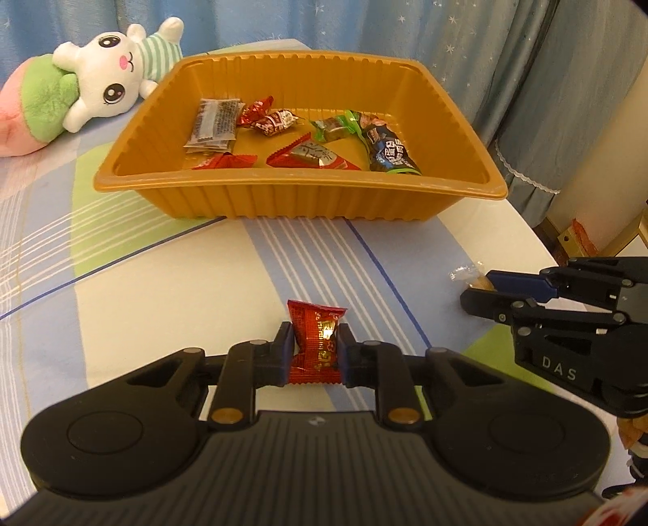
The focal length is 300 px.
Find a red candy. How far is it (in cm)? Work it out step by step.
Position in the image: (315, 343)
Edges: (316, 304), (316, 383)
Apparent span = 383 - 304 = 79 px
True span ≈ 4.1 cm
Depth = focal length × true span / apparent span = 300 × 4.1 / 79 = 15.6 cm
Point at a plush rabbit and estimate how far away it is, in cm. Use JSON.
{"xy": [118, 77], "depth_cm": 26.0}
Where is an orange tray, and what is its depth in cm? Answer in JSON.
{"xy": [324, 204], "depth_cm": 20.6}
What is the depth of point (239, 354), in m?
0.092
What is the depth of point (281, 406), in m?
0.158
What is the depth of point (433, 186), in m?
0.165
